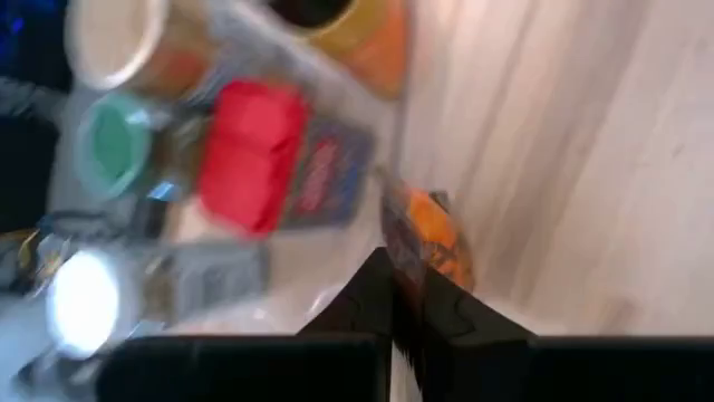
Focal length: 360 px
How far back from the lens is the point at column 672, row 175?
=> 16.2 cm
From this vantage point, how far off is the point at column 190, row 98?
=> 16.5 cm
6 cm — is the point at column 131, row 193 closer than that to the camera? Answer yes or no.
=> no
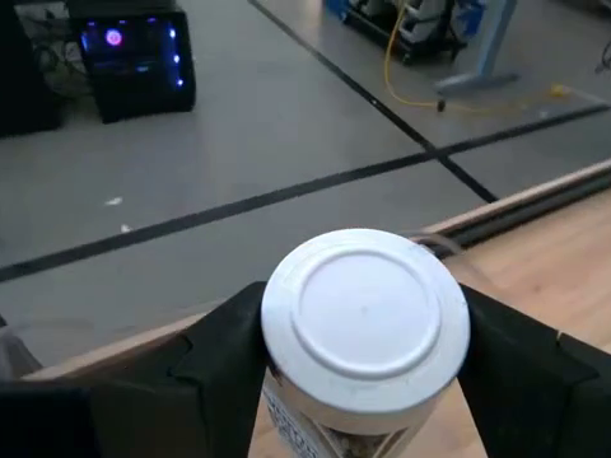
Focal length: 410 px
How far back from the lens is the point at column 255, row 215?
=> 163.0 cm
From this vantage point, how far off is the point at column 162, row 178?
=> 175.2 cm
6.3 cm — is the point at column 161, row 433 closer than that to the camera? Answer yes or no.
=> yes
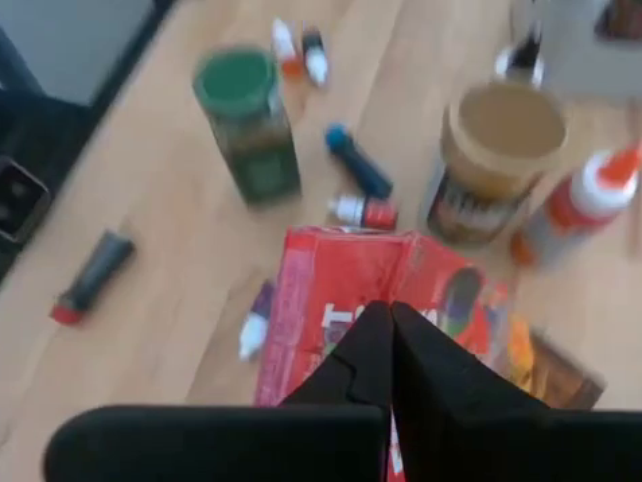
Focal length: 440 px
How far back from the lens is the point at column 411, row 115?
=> 34.3 cm
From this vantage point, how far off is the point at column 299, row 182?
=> 30.5 cm
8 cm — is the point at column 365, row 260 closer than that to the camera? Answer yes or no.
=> no
